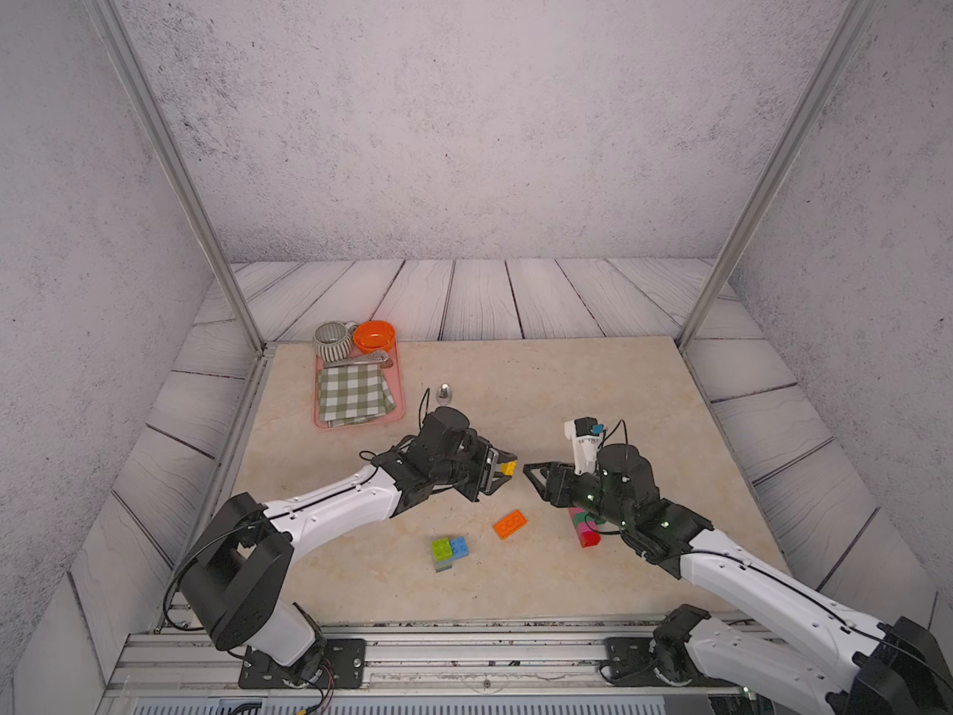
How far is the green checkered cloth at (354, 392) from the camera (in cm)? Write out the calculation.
Physical size ≈ 18.1 cm
Edge pixels: (317, 399), (390, 385)
Size in pixels = √((390 − 317)² + (399 − 385)²) = 74 px
Focal length ≈ 450 px
Depth = focal length × physical size / size in pixels = 450 × 18.1 / 74 = 110.1 cm
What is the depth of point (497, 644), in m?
0.777
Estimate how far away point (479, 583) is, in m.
0.837
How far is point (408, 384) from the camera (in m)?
1.148
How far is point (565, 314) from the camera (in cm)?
121.2
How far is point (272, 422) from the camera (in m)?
1.078
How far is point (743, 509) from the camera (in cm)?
93.1
